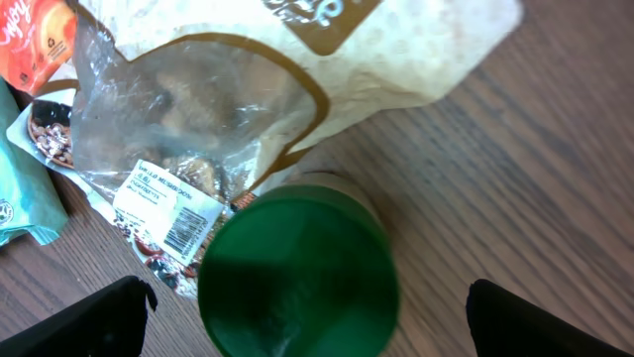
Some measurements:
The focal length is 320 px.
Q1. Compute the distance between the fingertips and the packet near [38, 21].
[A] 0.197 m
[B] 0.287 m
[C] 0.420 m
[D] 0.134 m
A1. A

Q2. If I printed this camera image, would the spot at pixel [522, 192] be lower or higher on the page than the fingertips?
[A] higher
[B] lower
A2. A

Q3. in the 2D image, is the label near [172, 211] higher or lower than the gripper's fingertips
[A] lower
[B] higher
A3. B

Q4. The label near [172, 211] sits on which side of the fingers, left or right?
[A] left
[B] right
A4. A

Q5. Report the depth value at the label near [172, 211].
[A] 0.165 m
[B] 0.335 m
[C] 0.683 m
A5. A

